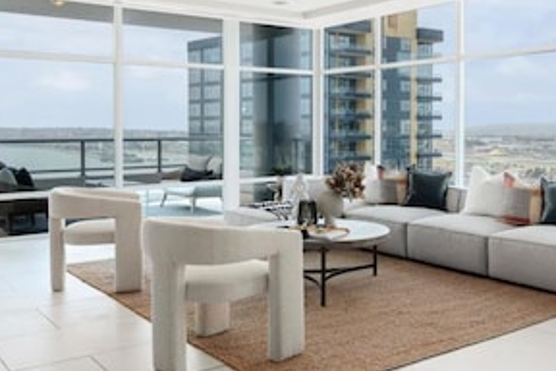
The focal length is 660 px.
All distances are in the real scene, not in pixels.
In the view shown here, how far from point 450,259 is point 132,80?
4.51 metres

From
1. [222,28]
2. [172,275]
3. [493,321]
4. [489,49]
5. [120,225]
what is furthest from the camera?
[222,28]

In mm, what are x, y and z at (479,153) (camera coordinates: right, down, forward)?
(2350, -376, 7490)

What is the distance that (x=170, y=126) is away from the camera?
8.47 meters

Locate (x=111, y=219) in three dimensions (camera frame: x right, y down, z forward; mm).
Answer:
(-1387, 270, 5631)

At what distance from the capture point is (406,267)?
5.95m

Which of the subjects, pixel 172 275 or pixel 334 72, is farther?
pixel 334 72

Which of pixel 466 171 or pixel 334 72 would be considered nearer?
pixel 466 171

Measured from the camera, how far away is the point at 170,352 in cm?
351

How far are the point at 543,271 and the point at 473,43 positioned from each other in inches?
134

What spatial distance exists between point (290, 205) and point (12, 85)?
11.1 ft

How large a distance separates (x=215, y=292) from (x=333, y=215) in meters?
2.23

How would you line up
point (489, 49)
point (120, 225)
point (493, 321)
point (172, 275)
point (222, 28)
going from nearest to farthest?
point (172, 275) → point (493, 321) → point (120, 225) → point (489, 49) → point (222, 28)

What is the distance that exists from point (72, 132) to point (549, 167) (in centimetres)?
534

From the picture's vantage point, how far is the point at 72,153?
7843mm

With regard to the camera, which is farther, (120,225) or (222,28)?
(222,28)

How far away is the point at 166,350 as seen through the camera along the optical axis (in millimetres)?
3524

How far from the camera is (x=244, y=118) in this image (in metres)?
9.16

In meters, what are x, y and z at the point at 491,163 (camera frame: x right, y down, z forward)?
(2.43, -0.26, 7.34)

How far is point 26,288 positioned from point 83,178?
9.06 ft

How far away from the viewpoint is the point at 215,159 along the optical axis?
8.96m

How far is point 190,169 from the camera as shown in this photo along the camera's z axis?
8.73 meters

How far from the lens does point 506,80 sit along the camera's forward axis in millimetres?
7107
